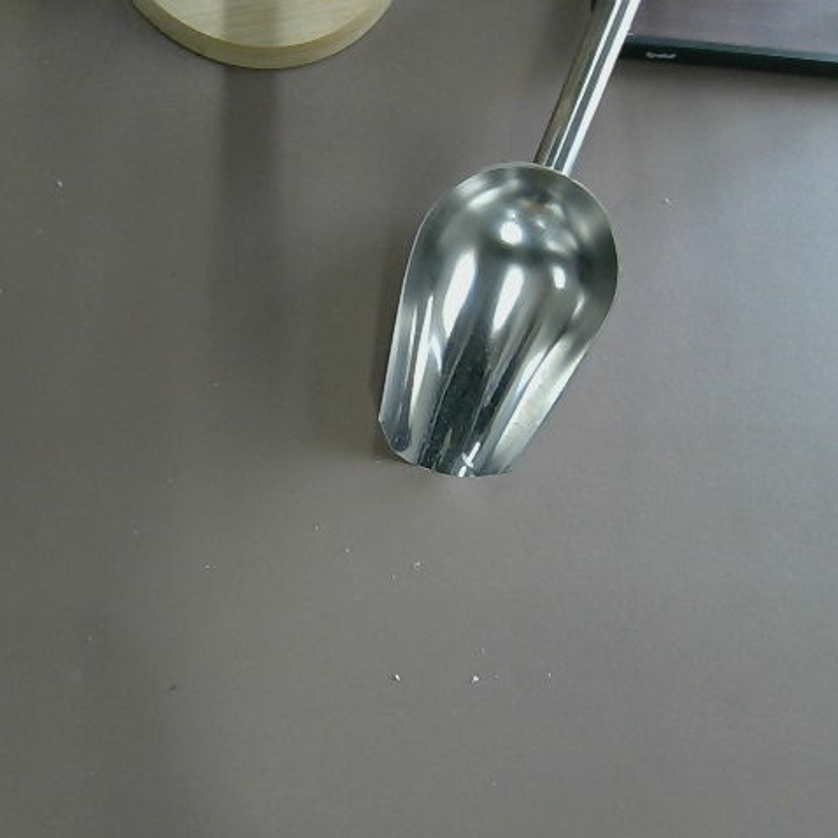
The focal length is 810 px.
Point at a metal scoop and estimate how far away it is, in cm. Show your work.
Position in the image: (509, 281)
Endpoints: (427, 214), (615, 251)
Size in pixels = √((615 - 427)² + (251 - 214)²) = 192 px
Physical size ≈ 8.8 cm
Depth = focal length × physical size / size in pixels = 810 × 8.8 / 192 = 37.1 cm
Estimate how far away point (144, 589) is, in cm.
37.8
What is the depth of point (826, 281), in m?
0.435
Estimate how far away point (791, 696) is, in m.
0.427
